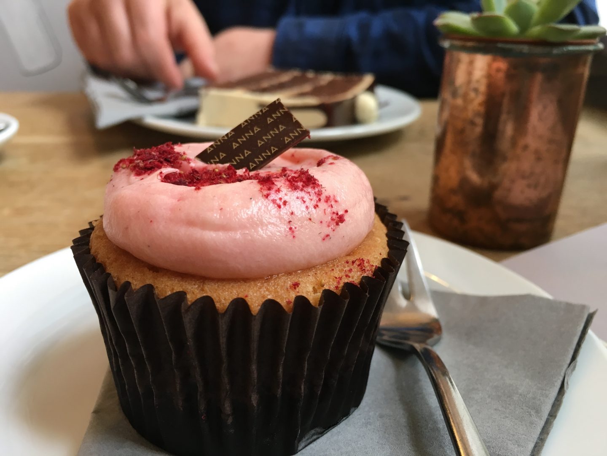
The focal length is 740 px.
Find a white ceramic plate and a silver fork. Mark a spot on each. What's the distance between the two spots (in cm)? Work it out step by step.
White ceramic plate: at (385, 124), depth ≈ 47.8 cm
Silver fork: at (161, 93), depth ≈ 54.0 cm
Offset across the image ≈ 16.0 cm
Depth offset = 54.0 - 47.8 = 6.2 cm
Distance = √(offset across the image² + depth offset²) = √(16.0² + 6.2²) = 17.2 cm
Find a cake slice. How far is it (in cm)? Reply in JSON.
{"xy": [295, 94], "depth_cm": 50.6}
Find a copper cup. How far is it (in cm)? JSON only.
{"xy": [506, 139], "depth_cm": 35.6}
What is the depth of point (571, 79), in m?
0.346
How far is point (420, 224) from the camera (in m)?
0.399
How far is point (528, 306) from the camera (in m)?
0.317
